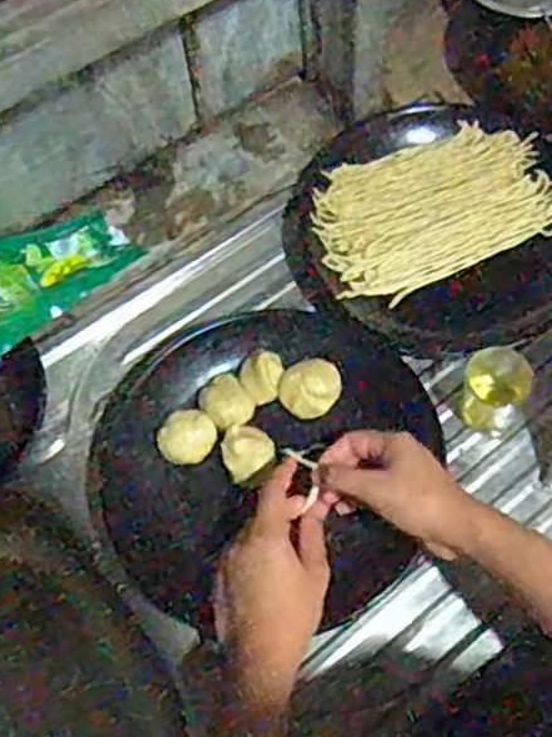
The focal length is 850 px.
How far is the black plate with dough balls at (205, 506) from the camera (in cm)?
64.0
